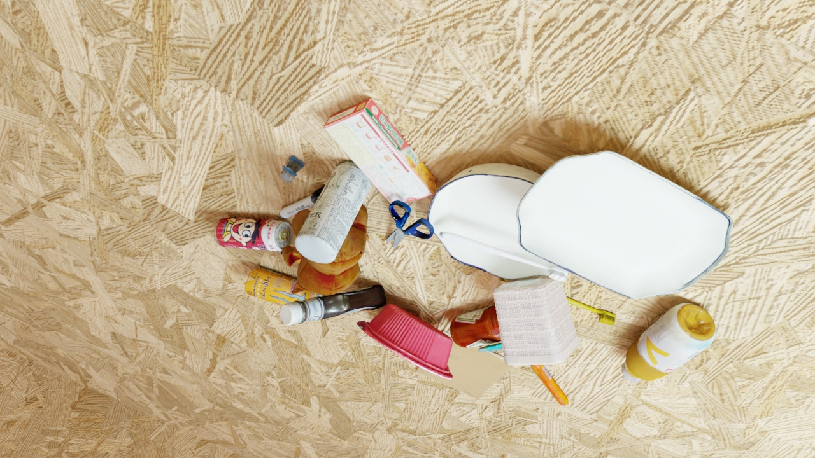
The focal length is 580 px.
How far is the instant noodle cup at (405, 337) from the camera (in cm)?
103.7
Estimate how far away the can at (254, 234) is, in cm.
101.0
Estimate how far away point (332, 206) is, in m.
0.770
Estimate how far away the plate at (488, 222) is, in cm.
78.3
